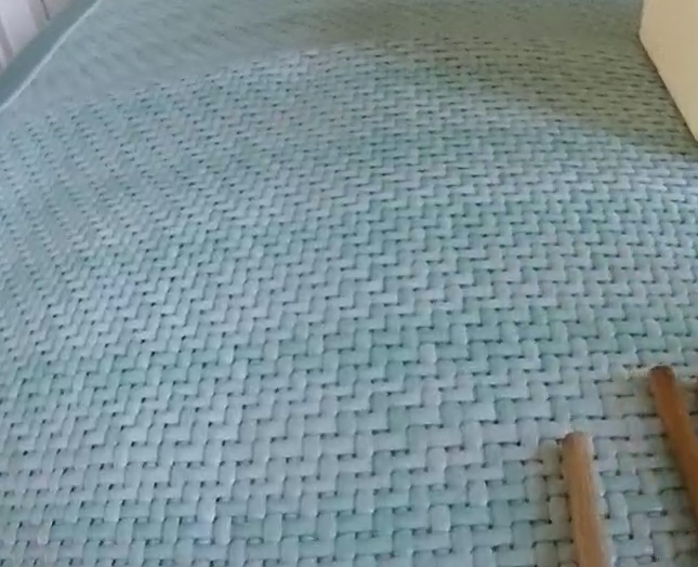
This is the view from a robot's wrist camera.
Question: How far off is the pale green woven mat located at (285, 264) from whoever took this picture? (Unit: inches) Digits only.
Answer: 7.3

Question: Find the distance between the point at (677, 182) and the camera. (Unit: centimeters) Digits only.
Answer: 18.9

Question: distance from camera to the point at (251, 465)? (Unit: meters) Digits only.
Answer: 0.142

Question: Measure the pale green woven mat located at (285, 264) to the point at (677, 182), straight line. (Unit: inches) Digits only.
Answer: 4.8

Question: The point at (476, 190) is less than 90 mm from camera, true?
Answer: No.

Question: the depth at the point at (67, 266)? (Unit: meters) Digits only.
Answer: 0.207

